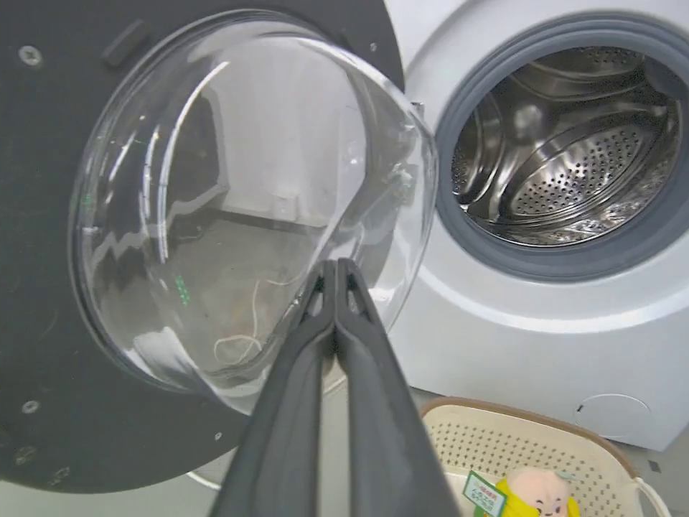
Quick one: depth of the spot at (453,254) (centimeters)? 53.9 centimeters
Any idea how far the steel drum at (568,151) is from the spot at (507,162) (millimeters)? 120 millimeters
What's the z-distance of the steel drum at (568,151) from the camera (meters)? 0.723 meters
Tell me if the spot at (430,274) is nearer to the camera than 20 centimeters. No
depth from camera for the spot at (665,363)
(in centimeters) 49.9 centimeters
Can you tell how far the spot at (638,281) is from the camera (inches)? 18.6 inches
